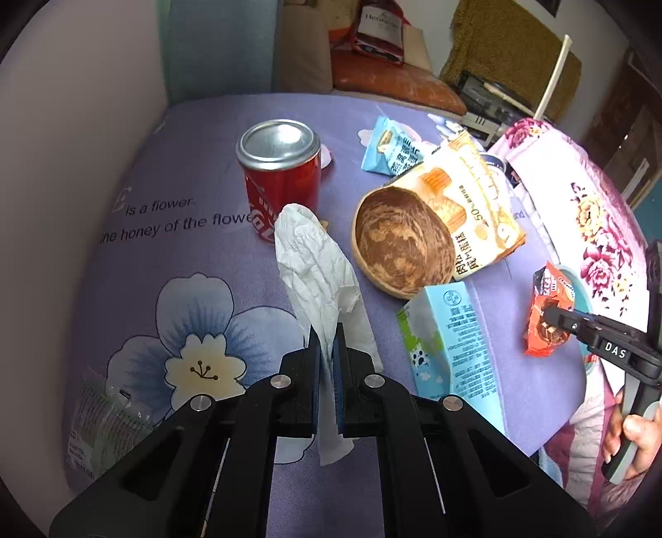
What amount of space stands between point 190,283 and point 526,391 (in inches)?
13.12

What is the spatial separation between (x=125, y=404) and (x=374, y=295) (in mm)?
225

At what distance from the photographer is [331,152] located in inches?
11.70

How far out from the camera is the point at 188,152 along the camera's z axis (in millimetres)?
270

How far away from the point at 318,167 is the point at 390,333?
135mm

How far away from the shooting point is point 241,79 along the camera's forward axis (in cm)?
39.3

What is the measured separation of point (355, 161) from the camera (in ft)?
0.968

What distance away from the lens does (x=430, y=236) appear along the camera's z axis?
22.9cm

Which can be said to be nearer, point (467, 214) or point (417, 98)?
point (467, 214)

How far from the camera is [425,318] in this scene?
0.159 m

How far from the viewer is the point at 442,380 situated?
142 mm

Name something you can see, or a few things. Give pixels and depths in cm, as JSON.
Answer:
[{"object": "wooden bowl", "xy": [401, 244], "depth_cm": 23.3}, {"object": "light blue carton", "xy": [455, 335], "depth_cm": 14.4}, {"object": "yellow snack bag", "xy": [468, 207], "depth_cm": 20.8}, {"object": "purple floral tablecloth", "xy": [166, 257], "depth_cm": 19.7}, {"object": "red can", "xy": [281, 178], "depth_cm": 14.5}, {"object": "crumpled white tissue", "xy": [315, 265], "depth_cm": 12.6}]

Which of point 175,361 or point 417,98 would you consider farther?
point 417,98

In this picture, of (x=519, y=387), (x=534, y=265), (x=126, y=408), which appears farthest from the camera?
(x=534, y=265)

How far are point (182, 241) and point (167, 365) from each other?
11.2 cm

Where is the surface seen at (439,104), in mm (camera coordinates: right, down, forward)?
(485, -694, 830)

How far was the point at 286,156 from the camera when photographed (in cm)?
13.9

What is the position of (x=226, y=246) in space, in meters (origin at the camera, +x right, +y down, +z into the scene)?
(-0.085, -0.021, 0.211)
